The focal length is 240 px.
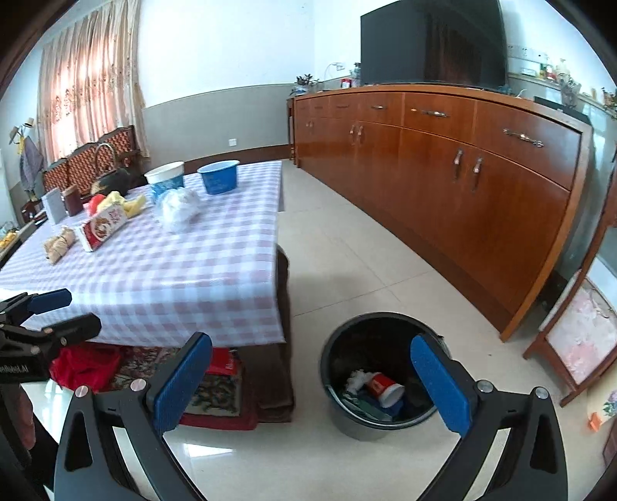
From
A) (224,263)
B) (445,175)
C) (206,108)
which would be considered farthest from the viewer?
(206,108)

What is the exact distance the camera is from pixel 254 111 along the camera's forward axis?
2.252 metres

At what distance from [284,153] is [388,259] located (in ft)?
7.350

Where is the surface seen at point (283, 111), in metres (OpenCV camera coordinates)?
(-0.326, -1.818, 2.347)

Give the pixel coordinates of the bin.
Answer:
(339, 412)

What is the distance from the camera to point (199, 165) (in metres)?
2.405

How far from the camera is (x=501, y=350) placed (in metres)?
0.588

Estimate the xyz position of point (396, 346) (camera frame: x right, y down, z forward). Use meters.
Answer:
(0.192, 0.182, 0.487)

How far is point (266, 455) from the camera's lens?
0.412m

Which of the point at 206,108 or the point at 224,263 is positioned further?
the point at 206,108

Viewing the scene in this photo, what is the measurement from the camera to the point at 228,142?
93.88 inches

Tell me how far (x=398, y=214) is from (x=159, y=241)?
105.5 cm

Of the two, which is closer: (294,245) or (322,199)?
(294,245)

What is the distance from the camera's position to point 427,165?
0.819 m

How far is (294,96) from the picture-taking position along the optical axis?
7.280ft

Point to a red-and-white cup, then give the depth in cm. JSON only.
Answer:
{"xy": [385, 388], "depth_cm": 48.9}

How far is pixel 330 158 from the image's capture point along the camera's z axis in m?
1.618

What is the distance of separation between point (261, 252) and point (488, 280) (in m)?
0.805

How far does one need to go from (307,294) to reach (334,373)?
1.340 feet
